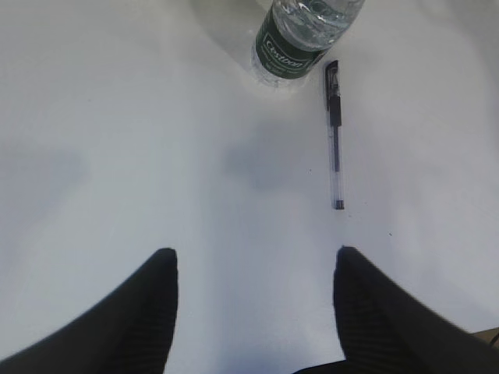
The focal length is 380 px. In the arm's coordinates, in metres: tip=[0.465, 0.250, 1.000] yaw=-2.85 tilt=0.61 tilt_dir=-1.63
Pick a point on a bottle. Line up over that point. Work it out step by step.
Bottle: at (304, 35)
Where the gripper would land: (193, 259)
Error right in the image ~ 0.069 m
Error up in the image ~ 0.166 m
Image right, in the arm's axes = (cos(yaw), sin(yaw)) = (cos(-2.85), sin(-2.85)) = (-0.958, -0.287)
Image up, in the arm's axes = (-sin(yaw), cos(yaw)) = (0.287, -0.958)
Move = error right * image right + error up * image up = 0.069 * (-0.958, -0.287) + 0.166 * (0.287, -0.958) = (-0.018, -0.179) m
Goal = tip + move = (0.465, 0.250) + (-0.018, -0.179) = (0.447, 0.071) m
Distance to move = sqrt((-0.018)**2 + (-0.179)**2) = 0.180 m
Already lined up (within 0.02 m)? 0.180 >= 0.02, so no
